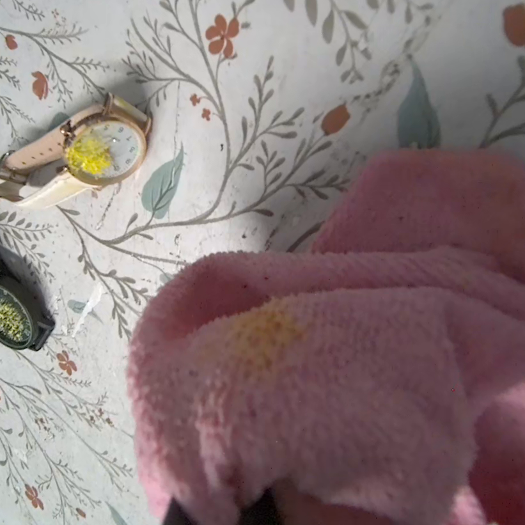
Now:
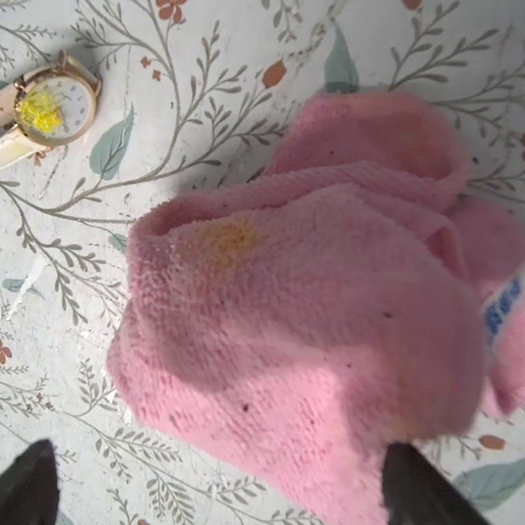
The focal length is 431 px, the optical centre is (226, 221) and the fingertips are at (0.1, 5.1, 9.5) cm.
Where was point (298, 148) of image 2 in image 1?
[358, 211]
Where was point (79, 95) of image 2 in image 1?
[128, 136]
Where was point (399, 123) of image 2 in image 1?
[493, 192]
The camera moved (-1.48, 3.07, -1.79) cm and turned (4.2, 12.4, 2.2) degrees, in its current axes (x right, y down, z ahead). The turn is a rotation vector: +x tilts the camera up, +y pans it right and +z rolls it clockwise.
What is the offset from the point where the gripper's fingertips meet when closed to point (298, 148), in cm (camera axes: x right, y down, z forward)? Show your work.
Match in image 1: (358, 211)
Lens distortion: small
Without the rotation = (358, 211) rotated by (-4.2, -12.4, -2.2) degrees = (261, 239)
Parallax in y = 239 - 148 = 91 px
Pixels from centre = 239 - 221 = 18 px
Depth = (focal length * move down - pixels from centre * move ahead) / parallax = (431 * 3.07 - 18 * (-1.79)) / 91 = (1323.17 - (-32.22)) / 91 = 1355.39 / 91 = 14.9 cm
Right of the camera ≈ 2.5 cm
Down from the camera ≈ -2.3 cm
From the fingertips = (right, down, depth) - fingertips = (2.5, -2.3, 14.9) - (0.1, 5.1, 9.5) = (2.4, -7.4, 5.4) cm
If I closed now, would that point be between the fingertips? no
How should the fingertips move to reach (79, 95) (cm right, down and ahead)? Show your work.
Match in image 1: (128, 136)
Lens distortion: small
Without the rotation = (128, 136) rotated by (-4.2, -12.4, -2.2) degrees = (22, 169)
Parallax in y = 169 - 95 = 74 px
Pixels from centre = 169 - 221 = -52 px
Depth = (focal length * move down - pixels from centre * move ahead) / parallax = (431 * 3.07 - (-52) * (-1.79)) / 74 = (1323.17 - 93.08) / 74 = 1230.09 / 74 = 16.6 cm
Right of the camera ≈ -5.6 cm
Down from the camera ≈ -4.5 cm
From the fingertips = (right, down, depth) - fingertips = (-5.6, -4.5, 16.6) - (0.1, 5.1, 9.5) = (-5.7, -9.6, 7.1) cm
If I closed now, would that point be between the fingertips? no
